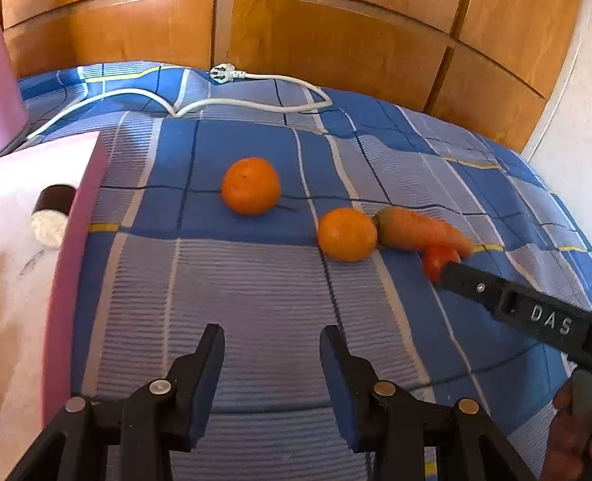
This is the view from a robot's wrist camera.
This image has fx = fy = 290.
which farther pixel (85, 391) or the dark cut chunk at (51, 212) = dark cut chunk at (51, 212)
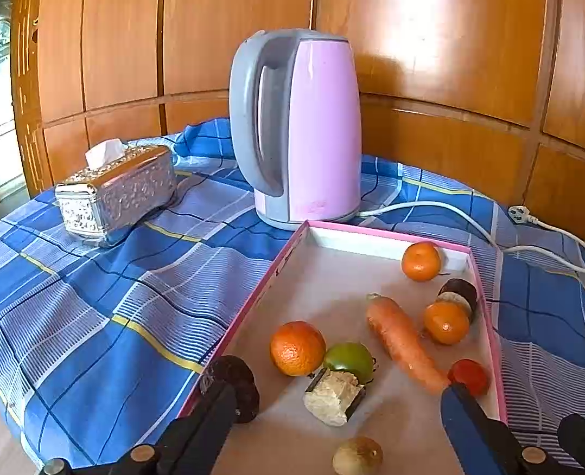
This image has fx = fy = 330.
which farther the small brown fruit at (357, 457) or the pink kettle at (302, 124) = pink kettle
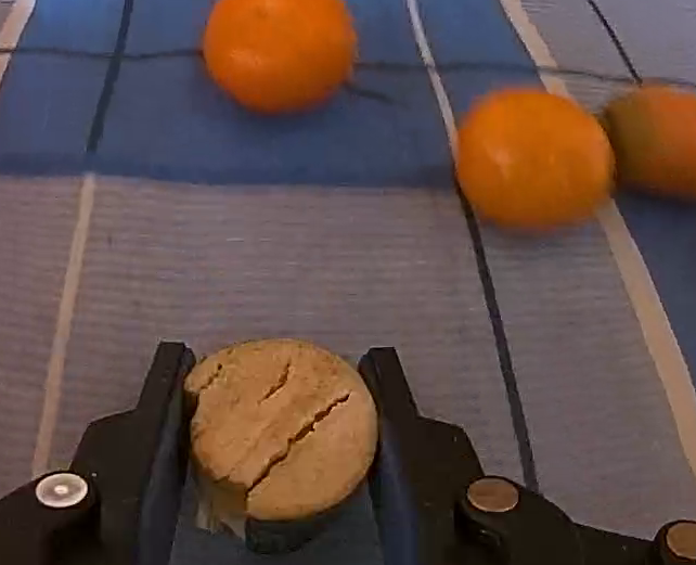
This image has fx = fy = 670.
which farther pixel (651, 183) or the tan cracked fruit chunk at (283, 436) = pixel (651, 183)
